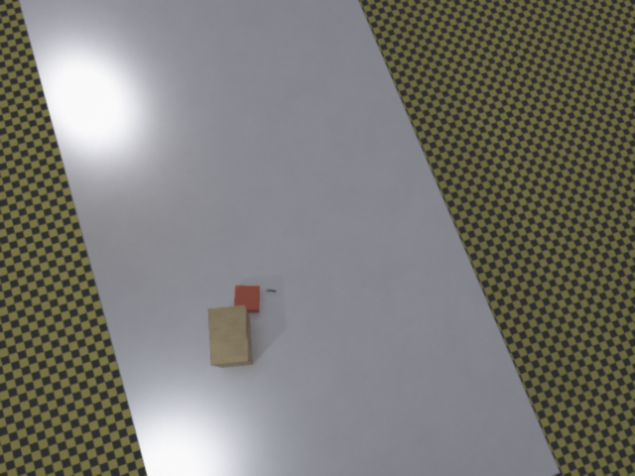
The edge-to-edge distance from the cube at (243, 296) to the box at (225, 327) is 0.4 inches.
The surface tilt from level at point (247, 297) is 0 degrees.
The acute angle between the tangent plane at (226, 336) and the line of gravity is 90 degrees.
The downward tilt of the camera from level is 75 degrees.
